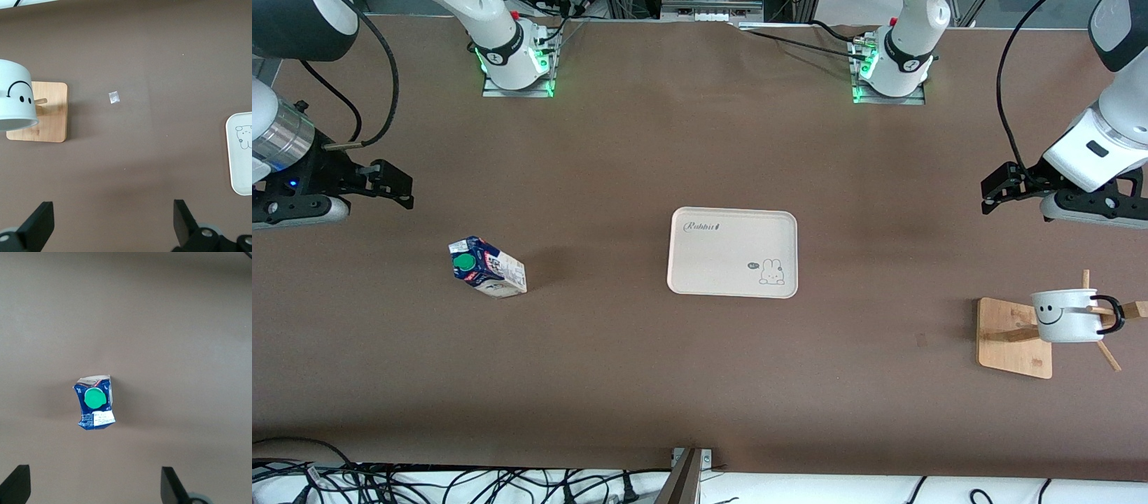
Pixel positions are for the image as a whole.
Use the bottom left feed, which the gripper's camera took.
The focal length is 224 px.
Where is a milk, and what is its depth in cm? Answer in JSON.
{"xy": [94, 402], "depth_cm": 35.4}
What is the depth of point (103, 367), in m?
0.547
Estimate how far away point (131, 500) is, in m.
0.585
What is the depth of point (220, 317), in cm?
53.5
